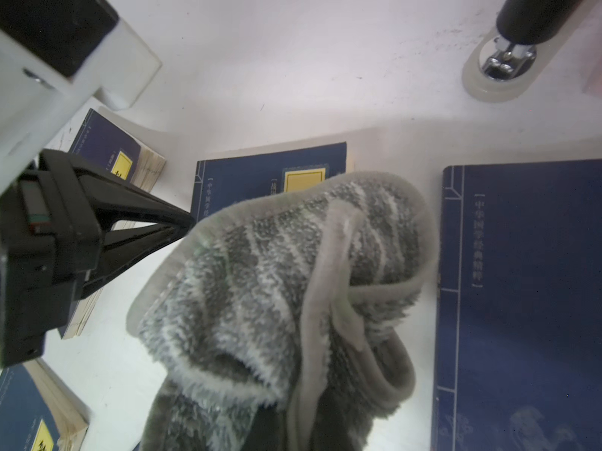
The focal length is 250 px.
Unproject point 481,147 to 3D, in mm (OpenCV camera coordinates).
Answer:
(109, -44, 158)

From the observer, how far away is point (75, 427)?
217 mm

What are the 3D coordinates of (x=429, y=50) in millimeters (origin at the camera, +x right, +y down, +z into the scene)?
(86, -110, 173)

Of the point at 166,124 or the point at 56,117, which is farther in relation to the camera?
the point at 166,124

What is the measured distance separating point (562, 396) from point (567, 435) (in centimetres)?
1.6

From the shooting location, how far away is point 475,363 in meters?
0.14

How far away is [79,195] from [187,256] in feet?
0.28

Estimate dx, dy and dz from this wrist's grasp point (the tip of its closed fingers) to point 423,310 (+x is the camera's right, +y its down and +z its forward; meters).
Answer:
(0.077, -0.002, 0.061)

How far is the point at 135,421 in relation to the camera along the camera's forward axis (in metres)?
0.21

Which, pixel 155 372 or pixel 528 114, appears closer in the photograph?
pixel 528 114

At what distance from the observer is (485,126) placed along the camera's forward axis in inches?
6.24

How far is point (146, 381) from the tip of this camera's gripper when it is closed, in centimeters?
18.6

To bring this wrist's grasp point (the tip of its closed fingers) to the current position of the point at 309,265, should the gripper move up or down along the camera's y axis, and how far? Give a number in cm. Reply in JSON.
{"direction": "up", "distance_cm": 3.8}

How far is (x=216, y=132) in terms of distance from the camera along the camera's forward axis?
21.8 cm

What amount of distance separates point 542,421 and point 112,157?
0.32 m

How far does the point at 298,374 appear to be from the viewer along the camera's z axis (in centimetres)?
7.2

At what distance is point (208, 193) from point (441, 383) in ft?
0.65

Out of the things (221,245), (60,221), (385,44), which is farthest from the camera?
(385,44)

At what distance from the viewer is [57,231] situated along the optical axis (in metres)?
0.10

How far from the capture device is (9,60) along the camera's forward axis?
78 millimetres

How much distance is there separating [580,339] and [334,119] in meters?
0.17

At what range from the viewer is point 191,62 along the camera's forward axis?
23.7 centimetres

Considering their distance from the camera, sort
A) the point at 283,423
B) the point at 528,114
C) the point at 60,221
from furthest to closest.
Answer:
the point at 528,114
the point at 60,221
the point at 283,423

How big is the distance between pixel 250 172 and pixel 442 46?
0.15m

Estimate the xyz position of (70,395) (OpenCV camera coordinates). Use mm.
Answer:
(-221, 152, 233)

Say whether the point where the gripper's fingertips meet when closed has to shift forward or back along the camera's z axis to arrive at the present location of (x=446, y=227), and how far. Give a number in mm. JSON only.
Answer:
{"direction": "forward", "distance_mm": 54}

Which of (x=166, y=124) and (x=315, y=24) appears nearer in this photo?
(x=315, y=24)
